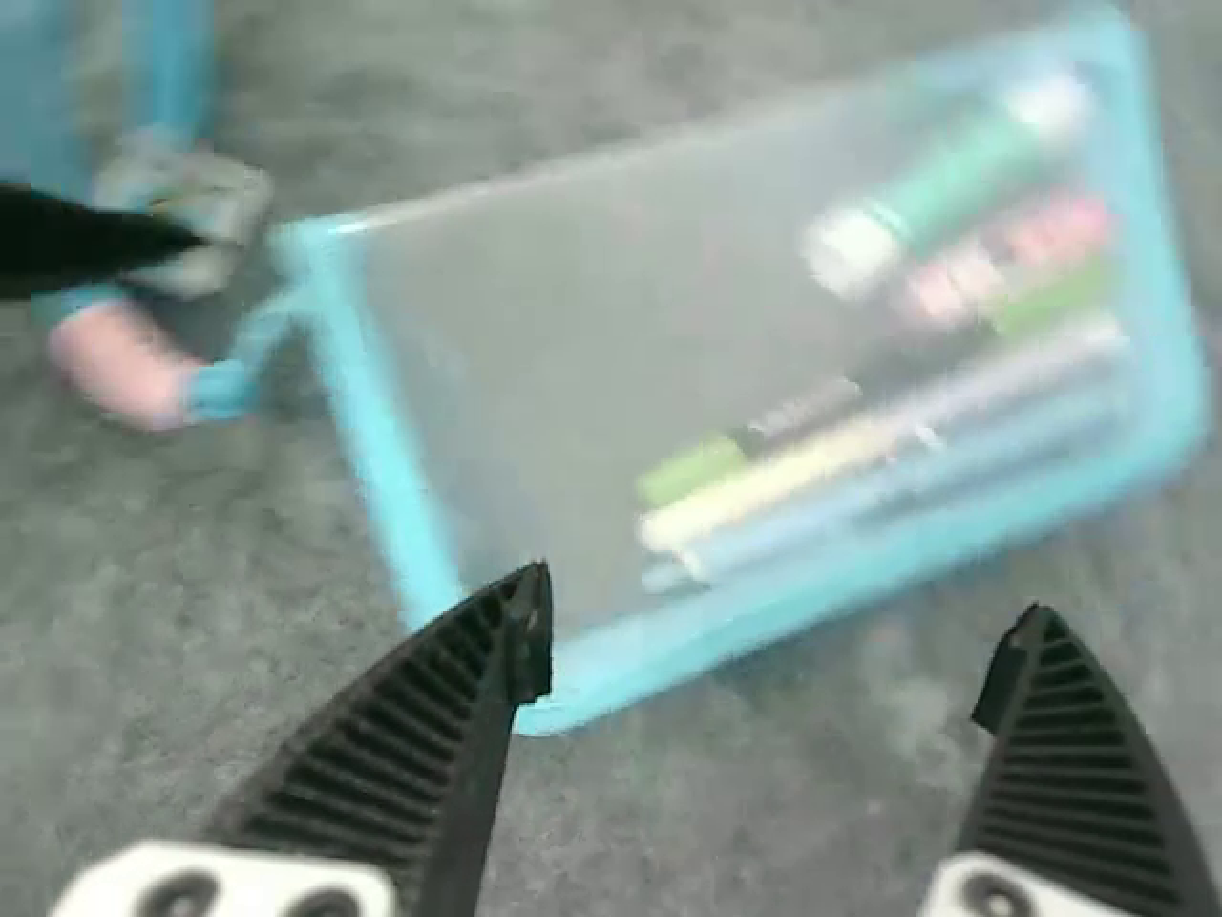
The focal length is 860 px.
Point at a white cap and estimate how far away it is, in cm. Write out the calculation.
Location: (854, 251)
Edge pixels: (816, 280), (877, 219)
Size in the image = sqrt((877 - 816)^2 + (280 - 219)^2) = 86 px
Physical size ≈ 2.4 cm
Depth = focal length * physical size / size in the image = 860 * 2.4 / 86 = 24.0 cm
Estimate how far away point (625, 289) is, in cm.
21.8
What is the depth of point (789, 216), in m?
0.23
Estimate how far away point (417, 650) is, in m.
0.11
